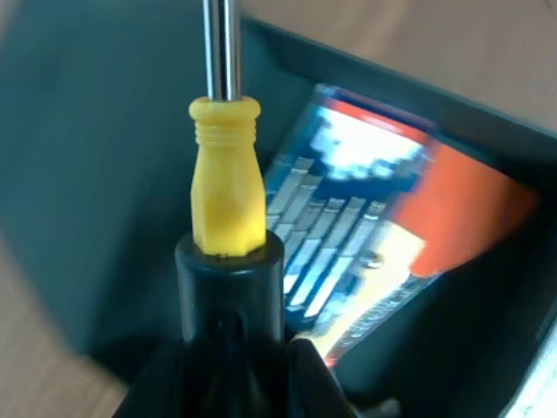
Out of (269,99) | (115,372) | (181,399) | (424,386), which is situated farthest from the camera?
(269,99)

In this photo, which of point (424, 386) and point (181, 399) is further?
point (424, 386)

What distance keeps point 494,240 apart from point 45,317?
29.9cm

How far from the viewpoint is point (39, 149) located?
0.329m

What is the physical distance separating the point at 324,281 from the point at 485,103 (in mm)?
137

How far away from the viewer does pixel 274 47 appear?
24.8cm

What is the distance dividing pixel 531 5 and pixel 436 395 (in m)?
0.223

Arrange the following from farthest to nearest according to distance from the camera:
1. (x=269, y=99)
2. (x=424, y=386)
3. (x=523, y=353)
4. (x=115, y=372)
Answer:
(x=269, y=99) > (x=424, y=386) > (x=115, y=372) > (x=523, y=353)

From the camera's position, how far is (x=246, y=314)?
0.075 meters

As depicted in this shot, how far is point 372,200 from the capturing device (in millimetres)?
258

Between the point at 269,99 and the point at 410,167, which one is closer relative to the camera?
the point at 410,167

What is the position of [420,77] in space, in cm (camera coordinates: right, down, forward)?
(8.3, -7.8, 28.4)

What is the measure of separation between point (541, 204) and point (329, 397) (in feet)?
0.705

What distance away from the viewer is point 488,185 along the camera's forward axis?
0.247 m

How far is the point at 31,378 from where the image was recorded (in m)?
0.332

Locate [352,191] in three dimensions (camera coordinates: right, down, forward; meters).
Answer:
(0.040, -0.010, 0.261)

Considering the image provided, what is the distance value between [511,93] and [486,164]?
5.4 cm

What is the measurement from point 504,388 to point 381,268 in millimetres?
77

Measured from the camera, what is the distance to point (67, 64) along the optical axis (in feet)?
1.103

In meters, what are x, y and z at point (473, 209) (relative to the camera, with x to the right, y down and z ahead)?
(0.099, 0.000, 0.248)

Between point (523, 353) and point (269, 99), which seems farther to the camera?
point (269, 99)

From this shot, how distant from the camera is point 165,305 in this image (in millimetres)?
294

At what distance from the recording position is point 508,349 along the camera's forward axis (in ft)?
0.722
